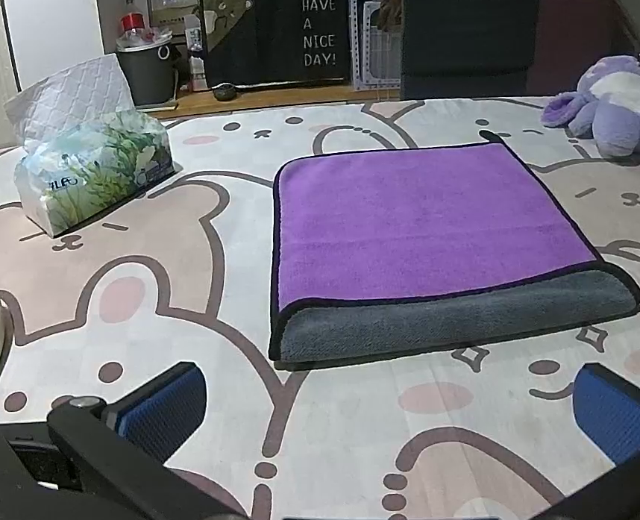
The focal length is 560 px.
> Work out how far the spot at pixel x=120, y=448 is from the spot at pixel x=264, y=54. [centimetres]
230.0
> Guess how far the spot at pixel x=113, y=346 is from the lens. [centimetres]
41.9
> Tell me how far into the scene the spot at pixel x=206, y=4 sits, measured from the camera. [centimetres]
206.8
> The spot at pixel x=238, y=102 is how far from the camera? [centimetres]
224.0
